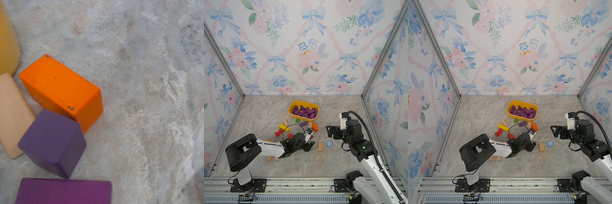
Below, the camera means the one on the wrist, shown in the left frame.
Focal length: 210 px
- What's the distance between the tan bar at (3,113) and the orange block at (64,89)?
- Around 52 mm.
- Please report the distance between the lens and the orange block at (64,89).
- Around 160 mm.
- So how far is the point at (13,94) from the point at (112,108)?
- Around 79 mm.
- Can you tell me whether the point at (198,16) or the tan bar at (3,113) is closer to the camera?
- The tan bar at (3,113).
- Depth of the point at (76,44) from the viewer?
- Around 230 mm.
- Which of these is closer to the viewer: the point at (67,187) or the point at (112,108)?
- The point at (67,187).
